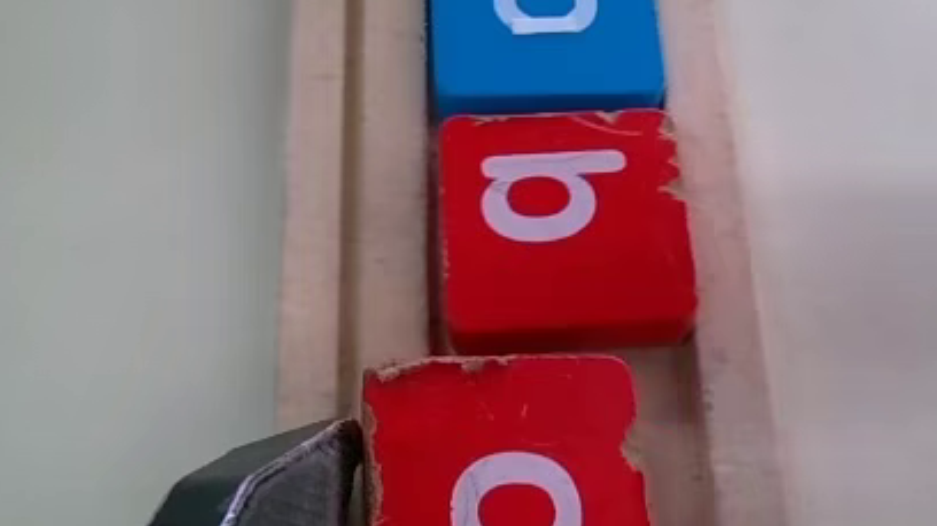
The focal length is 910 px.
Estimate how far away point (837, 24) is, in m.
0.140
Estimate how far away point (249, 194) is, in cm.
12.0
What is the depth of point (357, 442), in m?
0.104
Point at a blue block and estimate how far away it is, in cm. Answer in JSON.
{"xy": [508, 56], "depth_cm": 12.3}
